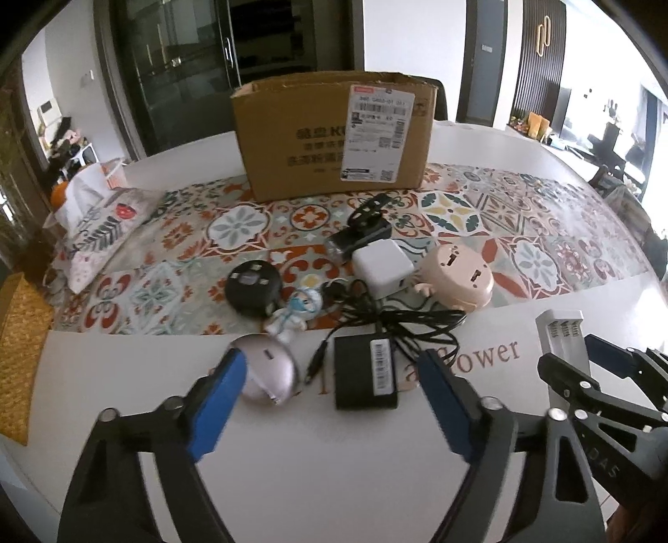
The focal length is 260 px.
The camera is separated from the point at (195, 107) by 0.554 m.
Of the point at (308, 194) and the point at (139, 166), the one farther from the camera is the point at (139, 166).
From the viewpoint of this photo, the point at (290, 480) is 0.140 m away.
